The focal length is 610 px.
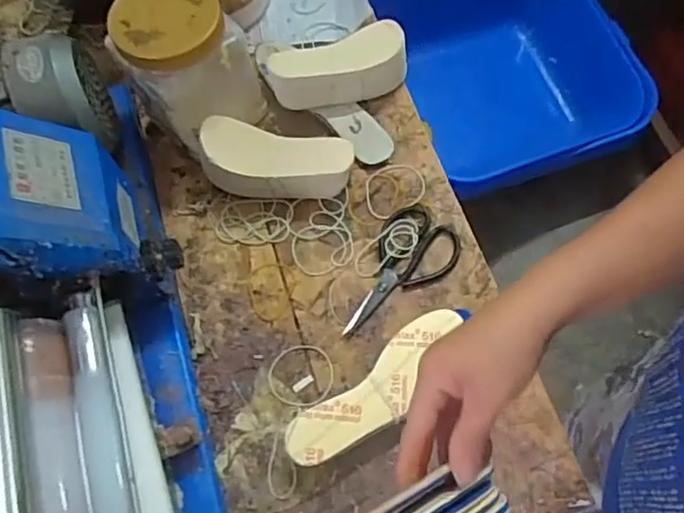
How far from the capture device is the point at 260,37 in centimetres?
88.8

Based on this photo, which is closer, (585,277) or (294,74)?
(585,277)

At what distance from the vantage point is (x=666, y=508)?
287 millimetres

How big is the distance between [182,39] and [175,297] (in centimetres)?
27.5

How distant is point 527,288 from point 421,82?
49.62 inches

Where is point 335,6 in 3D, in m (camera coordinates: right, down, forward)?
(-0.008, -0.362, 0.899)

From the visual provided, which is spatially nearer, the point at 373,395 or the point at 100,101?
the point at 373,395

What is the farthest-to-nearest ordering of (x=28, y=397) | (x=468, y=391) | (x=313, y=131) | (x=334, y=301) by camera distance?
(x=313, y=131) > (x=334, y=301) > (x=28, y=397) > (x=468, y=391)

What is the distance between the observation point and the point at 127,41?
0.678m

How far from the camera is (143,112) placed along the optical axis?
2.752ft

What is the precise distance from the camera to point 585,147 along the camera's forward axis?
4.375ft

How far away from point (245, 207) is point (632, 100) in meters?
1.104

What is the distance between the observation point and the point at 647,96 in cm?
135.9

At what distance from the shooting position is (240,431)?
663mm

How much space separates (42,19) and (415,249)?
2.129 ft

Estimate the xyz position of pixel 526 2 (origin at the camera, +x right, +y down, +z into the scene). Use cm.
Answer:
(47.3, -65.0, 153.8)

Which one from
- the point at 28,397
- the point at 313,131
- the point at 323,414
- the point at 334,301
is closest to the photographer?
the point at 28,397

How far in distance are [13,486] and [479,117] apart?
1.375m

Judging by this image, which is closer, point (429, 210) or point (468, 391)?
point (468, 391)

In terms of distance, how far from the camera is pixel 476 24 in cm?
153.4

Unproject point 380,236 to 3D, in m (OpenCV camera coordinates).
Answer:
(0.047, -0.023, 0.728)

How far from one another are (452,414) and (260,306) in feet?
1.154

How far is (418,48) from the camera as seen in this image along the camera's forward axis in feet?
4.947
